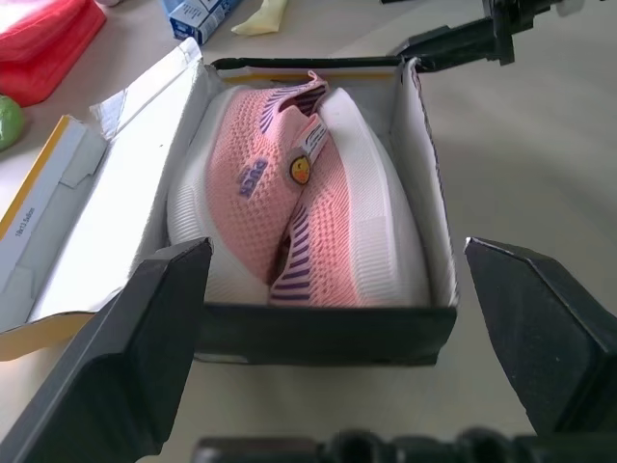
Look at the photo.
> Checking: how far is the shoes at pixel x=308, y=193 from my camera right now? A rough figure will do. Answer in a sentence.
The shoes at pixel x=308, y=193 lie at roughly 186 mm from the camera.
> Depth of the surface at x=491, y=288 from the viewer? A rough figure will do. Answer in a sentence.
In camera coordinates, the surface at x=491, y=288 has a depth of 92 mm.
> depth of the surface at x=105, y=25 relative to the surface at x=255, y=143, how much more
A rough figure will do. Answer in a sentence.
The surface at x=105, y=25 sits deeper in the scene than the surface at x=255, y=143, by 246 mm.
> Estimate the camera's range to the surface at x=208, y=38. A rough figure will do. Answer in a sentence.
Seen from the camera, the surface at x=208, y=38 lies at a depth of 402 mm.
